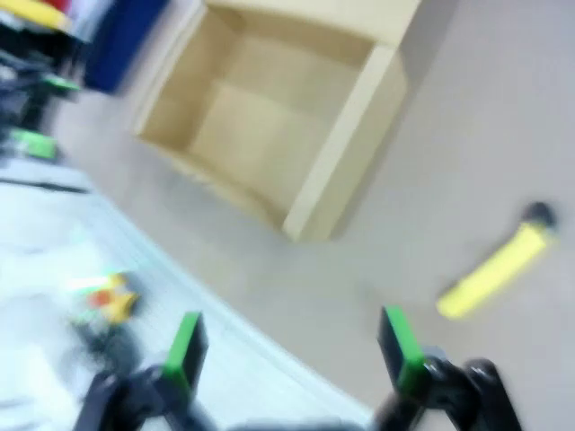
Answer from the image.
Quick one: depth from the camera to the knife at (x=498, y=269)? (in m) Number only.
0.254

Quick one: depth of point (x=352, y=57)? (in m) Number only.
0.296

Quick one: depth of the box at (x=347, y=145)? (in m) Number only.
0.243

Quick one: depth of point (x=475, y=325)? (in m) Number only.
0.269

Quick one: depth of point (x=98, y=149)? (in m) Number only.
0.515

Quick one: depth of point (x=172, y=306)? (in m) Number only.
0.612

